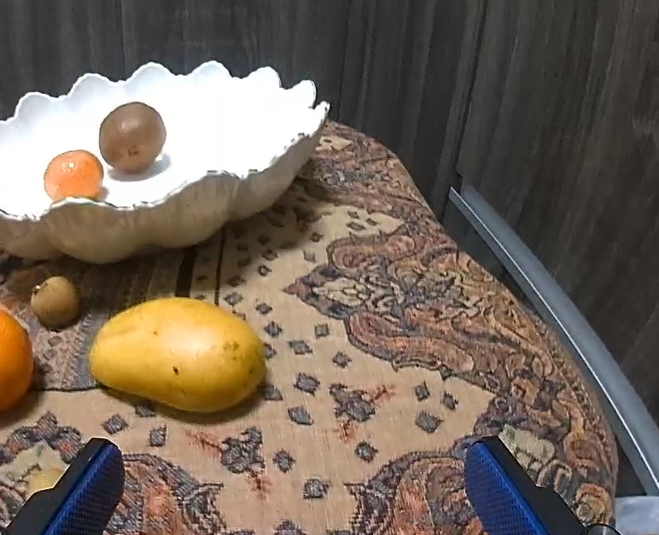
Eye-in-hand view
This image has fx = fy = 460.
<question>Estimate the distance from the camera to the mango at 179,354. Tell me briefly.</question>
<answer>I'd estimate 0.159 metres.</answer>
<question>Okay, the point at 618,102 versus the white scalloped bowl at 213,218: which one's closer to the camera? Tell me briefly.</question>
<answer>The white scalloped bowl at 213,218 is nearer the lens.</answer>
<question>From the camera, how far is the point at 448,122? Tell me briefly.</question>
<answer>0.520 metres.</answer>
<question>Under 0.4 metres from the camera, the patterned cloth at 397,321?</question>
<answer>yes</answer>
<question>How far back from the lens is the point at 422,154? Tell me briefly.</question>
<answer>0.598 metres or so.</answer>
